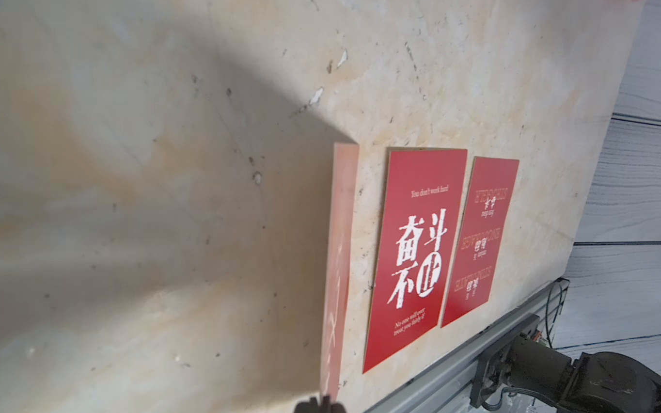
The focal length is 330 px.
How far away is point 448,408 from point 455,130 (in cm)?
27.5

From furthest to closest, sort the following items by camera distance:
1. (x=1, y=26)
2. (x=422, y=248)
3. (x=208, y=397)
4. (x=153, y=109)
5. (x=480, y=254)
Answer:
(x=480, y=254) > (x=422, y=248) > (x=208, y=397) > (x=153, y=109) > (x=1, y=26)

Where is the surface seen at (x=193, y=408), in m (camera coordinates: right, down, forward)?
(-0.058, 0.079, 0.128)

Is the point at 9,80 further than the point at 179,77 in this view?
No

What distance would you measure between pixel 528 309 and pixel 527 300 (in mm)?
14

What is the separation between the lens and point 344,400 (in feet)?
0.679

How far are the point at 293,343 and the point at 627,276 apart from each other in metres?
0.715

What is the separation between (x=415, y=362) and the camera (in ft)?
0.886

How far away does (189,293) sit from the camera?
11.7 centimetres

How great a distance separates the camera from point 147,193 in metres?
0.101

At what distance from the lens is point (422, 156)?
0.676 ft

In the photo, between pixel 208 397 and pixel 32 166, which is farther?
pixel 208 397

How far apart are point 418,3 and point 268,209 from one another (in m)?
0.127

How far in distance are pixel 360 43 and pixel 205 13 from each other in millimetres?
74

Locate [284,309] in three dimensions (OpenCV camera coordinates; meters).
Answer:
(-0.022, 0.047, 0.153)

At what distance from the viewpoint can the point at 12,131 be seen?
77 mm

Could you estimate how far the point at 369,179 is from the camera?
178mm

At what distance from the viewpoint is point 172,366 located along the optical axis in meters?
0.118

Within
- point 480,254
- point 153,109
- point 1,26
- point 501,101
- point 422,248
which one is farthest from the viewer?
point 480,254

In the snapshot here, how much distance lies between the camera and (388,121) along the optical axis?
0.179 m

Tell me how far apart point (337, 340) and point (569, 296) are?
2.243 feet

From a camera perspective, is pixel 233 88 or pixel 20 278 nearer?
pixel 20 278

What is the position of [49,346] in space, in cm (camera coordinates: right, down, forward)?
(-8.4, 3.9, 8.9)
